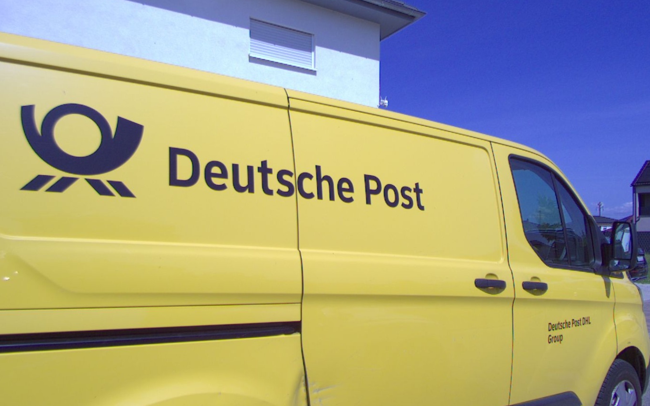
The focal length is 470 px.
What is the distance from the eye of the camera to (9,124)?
1.59 m

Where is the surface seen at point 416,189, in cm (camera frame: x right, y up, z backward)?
(41, 6, -210)

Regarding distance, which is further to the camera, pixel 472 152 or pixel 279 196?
pixel 472 152

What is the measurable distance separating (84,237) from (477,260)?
1694mm

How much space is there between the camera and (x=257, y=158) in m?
1.49

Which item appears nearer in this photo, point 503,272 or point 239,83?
point 239,83

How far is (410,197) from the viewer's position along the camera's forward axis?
201 centimetres

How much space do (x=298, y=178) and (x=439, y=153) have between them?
96cm

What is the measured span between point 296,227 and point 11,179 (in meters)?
0.88

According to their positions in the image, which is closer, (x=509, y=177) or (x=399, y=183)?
(x=399, y=183)

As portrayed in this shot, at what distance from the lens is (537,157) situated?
2768mm

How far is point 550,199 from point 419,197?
1.10 meters

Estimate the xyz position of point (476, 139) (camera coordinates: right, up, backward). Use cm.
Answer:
(77, 31, -241)

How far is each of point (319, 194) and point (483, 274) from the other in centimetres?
108

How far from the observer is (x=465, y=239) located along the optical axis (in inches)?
87.1

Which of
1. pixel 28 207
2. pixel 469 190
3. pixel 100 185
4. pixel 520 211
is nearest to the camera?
pixel 28 207

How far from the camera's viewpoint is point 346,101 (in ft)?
6.28

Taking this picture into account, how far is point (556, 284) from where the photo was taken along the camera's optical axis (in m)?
2.59

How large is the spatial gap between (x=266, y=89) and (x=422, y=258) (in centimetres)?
95

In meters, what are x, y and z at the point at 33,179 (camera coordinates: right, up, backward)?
(-0.85, 0.07, -1.35)

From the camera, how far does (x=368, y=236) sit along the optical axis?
1.80 metres

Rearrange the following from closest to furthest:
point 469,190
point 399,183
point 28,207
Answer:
point 28,207
point 399,183
point 469,190

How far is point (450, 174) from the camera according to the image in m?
2.24
